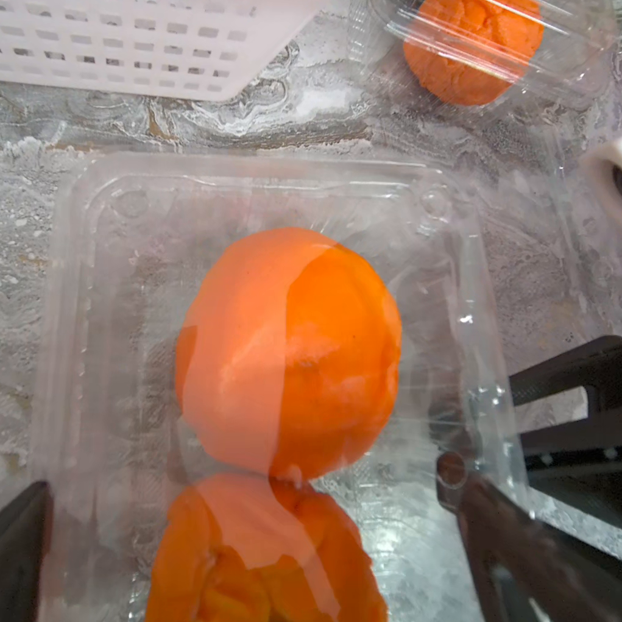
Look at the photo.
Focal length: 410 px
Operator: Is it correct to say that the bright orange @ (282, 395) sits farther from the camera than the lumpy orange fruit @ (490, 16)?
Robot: No
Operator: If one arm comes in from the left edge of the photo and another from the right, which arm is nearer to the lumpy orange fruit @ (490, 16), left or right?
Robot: Right
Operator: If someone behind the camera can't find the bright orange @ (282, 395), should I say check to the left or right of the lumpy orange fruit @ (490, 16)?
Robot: Left
